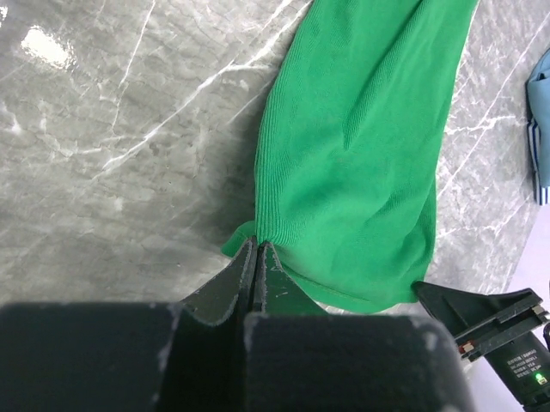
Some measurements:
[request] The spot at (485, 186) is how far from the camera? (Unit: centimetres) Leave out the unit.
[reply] 52.6
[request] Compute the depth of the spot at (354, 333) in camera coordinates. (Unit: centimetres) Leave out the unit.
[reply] 3.2
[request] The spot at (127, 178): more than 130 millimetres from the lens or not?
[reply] Yes.
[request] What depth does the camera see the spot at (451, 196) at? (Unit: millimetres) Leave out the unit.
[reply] 464
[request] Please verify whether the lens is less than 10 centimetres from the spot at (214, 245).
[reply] No.
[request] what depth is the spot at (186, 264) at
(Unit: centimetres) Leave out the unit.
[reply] 24.3
